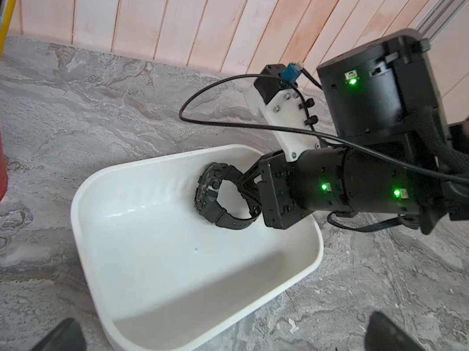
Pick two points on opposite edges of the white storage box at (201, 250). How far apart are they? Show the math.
Real size ~ 16.2 cm
Endpoints: (170, 155), (227, 327)
Size in the image = sqrt((227 - 170)**2 + (327 - 155)**2) = 181 px
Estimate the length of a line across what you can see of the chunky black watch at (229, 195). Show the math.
Real size ~ 6.0 cm
Endpoints: (211, 222), (243, 175)
Size in the image = sqrt((243 - 211)**2 + (222 - 175)**2) = 57 px
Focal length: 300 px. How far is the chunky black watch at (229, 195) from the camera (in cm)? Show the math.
Distance from the camera = focal length * real size / size in the image = 300 * 6.0 / 57 = 31.6 cm
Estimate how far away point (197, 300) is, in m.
0.29
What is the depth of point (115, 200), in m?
0.30
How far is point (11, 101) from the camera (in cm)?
35.9
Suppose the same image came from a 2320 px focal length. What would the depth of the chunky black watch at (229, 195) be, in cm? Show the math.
Distance from the camera = focal length * real size / size in the image = 2320 * 6.0 / 57 = 244.2 cm
